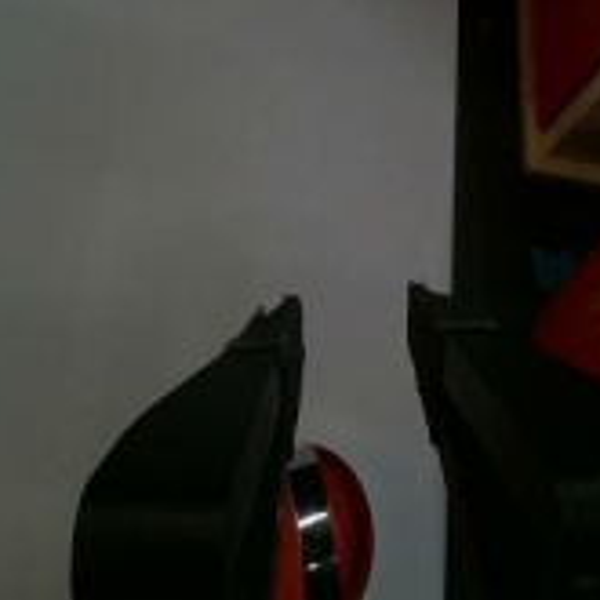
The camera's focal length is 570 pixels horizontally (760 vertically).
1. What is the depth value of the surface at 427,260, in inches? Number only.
10
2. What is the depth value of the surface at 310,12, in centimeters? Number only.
28
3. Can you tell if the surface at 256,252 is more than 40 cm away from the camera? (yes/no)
no
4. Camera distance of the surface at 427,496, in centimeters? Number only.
24
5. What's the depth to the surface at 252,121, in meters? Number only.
0.26
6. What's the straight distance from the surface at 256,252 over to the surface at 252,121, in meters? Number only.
0.05
